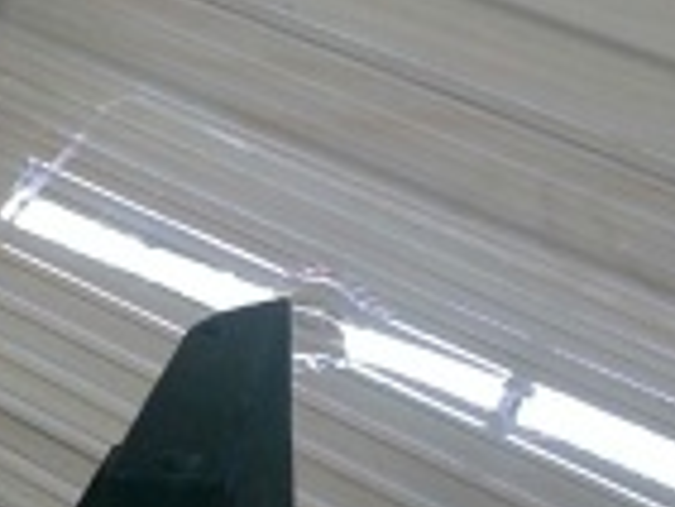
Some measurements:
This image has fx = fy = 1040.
Point [619, 265] — depth? Tell me briefly. -> Close to 234mm.
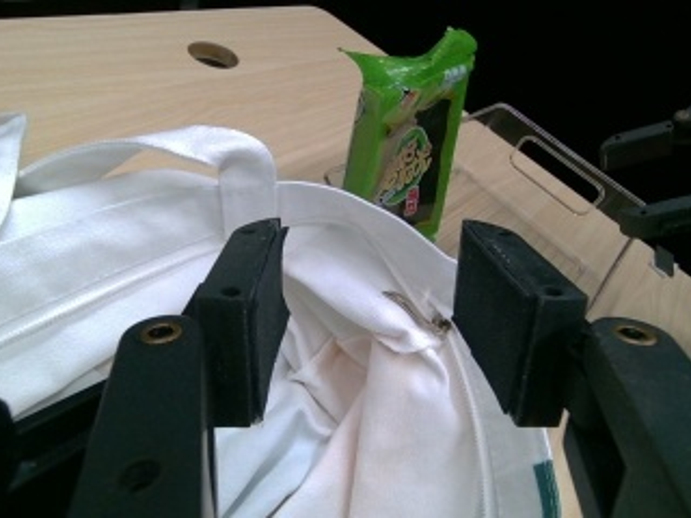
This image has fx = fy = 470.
Point [141, 383] — depth? Tell me briefly. -> Close to 62mm.
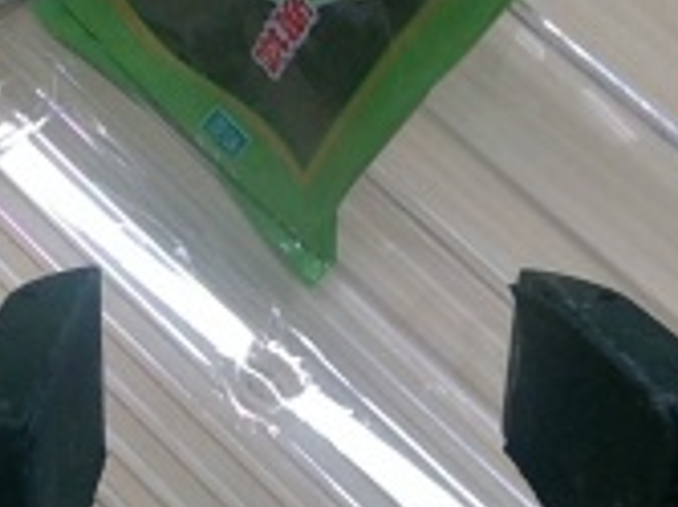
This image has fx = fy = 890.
The ribbed tray floor at [184, 383] — depth? Tell me briefly. -> Close to 221mm.
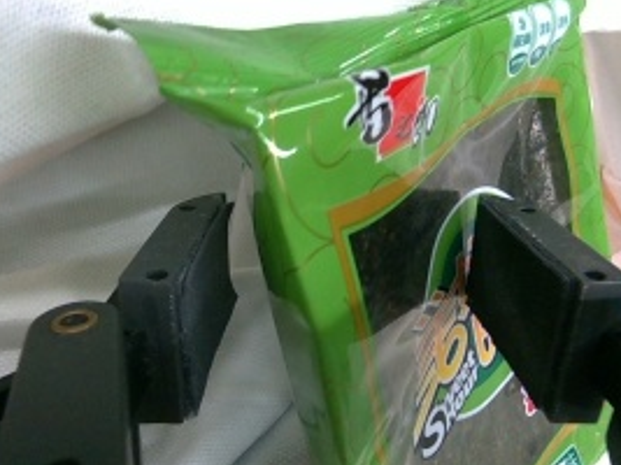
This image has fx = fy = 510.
The packet at [408, 259] — depth? Tell me briefly. -> Close to 86mm.
